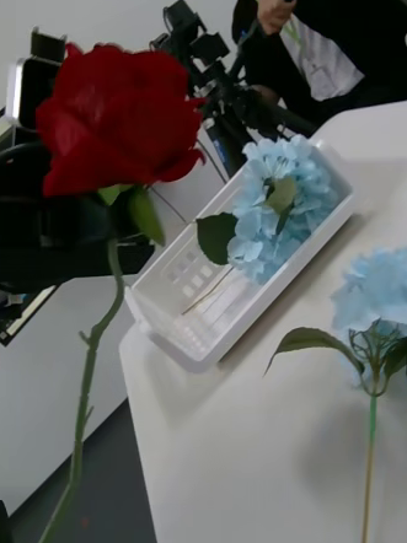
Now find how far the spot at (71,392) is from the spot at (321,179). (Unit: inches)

approx 88.1 inches

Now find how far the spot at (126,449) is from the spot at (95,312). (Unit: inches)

approx 27.7 inches

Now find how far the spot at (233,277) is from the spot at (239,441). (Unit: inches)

approx 14.1 inches

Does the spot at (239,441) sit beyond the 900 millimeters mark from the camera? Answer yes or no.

no

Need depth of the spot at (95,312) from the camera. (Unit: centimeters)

248.2 centimeters.

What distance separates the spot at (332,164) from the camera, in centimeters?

The depth is 66.9 centimeters.

